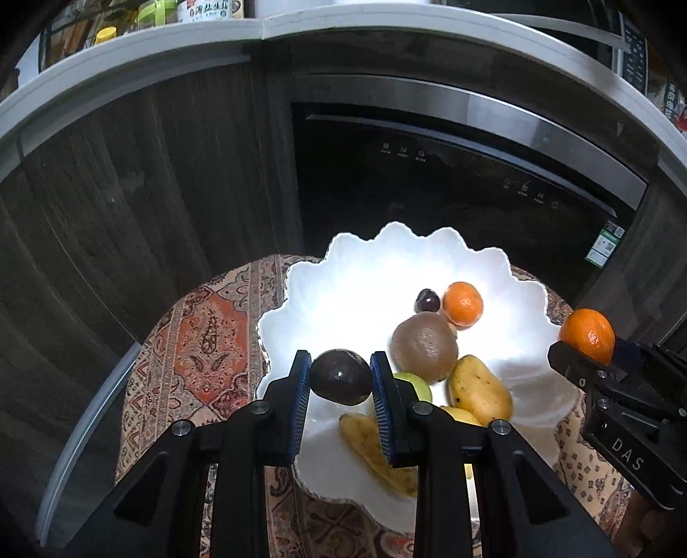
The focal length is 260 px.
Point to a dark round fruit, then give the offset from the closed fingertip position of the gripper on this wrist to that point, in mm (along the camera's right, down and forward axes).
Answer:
(341,377), offset (1, 1, -25)

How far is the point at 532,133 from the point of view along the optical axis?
229mm

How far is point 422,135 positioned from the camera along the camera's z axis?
31.9 cm

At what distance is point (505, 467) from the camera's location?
46 millimetres

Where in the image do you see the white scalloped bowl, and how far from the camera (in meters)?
(378, 257), 0.279 meters

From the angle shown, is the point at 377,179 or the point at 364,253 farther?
the point at 377,179

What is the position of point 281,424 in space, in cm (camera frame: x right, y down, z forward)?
(-1.8, 4.0, 7.2)

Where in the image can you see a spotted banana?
(378,450)

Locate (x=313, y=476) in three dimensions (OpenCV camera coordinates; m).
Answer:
(-0.016, 0.115, 0.135)

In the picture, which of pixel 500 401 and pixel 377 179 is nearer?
pixel 500 401

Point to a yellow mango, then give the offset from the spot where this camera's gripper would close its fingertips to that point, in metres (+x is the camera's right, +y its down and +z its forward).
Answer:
(479, 391), offset (0.116, 0.047, 0.055)

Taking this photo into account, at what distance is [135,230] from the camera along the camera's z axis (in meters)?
0.261

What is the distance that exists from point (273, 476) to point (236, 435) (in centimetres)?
16.7

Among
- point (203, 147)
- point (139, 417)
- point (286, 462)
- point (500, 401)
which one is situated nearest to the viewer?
point (286, 462)

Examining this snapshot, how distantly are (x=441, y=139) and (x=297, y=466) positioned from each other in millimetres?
404

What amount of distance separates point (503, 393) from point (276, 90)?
0.528m

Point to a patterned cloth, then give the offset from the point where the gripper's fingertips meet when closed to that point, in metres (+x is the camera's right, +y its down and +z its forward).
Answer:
(201, 338), offset (-0.156, 0.019, 0.137)

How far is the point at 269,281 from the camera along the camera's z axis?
32.5 cm

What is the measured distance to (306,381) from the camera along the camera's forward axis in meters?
0.104

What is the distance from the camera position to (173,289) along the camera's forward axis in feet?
1.180

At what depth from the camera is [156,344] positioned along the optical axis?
258 mm

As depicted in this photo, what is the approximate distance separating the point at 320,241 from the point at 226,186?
0.822ft
